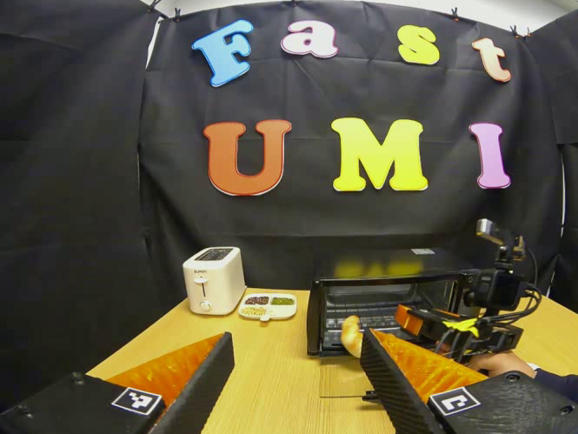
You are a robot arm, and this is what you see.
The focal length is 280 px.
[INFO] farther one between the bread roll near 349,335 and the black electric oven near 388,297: the black electric oven
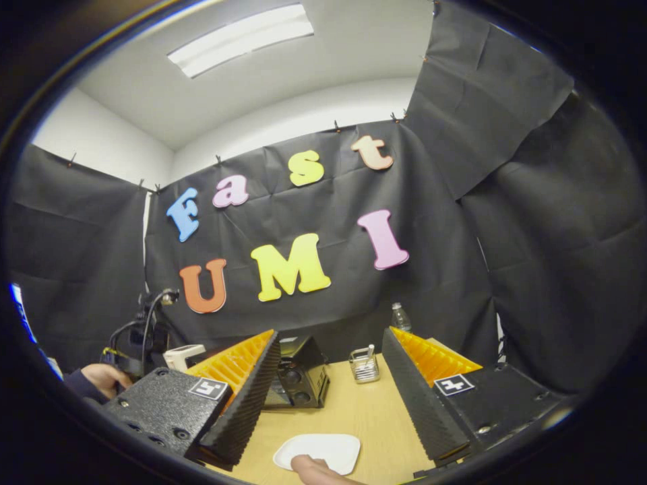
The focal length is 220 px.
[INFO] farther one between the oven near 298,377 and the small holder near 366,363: the small holder
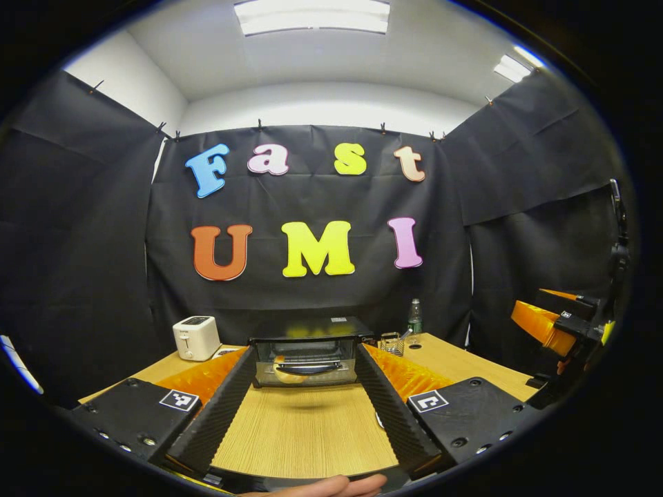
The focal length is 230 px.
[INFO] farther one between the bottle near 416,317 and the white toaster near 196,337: the bottle
